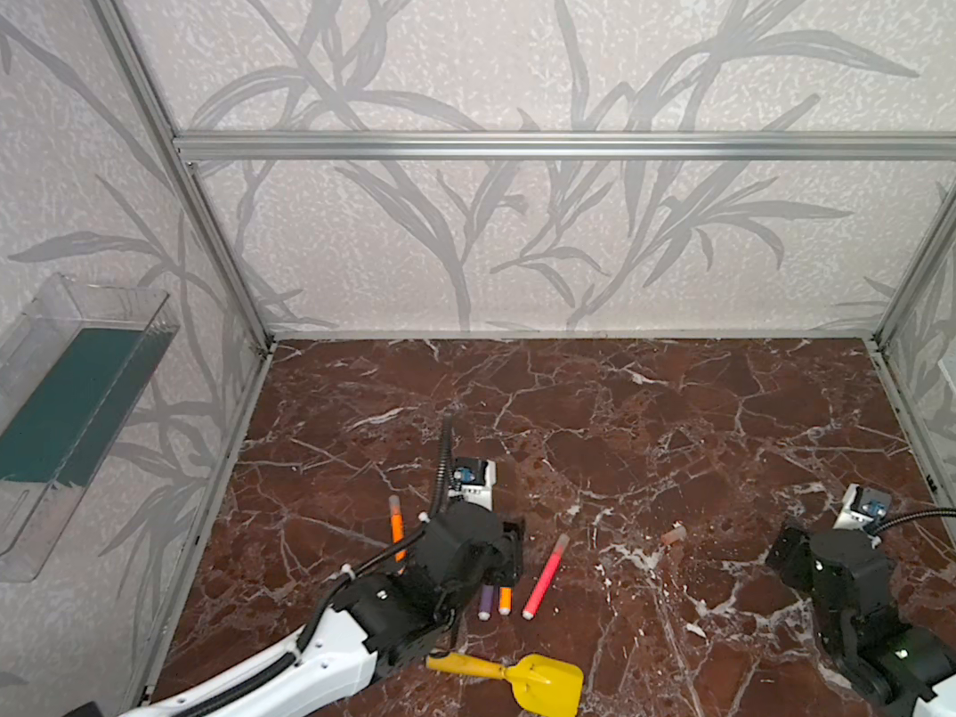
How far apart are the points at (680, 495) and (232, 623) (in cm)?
66.8
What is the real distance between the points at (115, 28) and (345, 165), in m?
0.317
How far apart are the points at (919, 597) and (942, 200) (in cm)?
62.4
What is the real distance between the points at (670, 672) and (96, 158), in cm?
98.9
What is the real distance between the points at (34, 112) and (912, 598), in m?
1.252
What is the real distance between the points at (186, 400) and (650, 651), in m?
0.801
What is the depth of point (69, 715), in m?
0.430
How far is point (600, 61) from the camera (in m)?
0.895
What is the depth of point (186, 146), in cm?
96.0
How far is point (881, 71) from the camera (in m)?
0.911
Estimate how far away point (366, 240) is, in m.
1.118
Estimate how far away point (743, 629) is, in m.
0.894
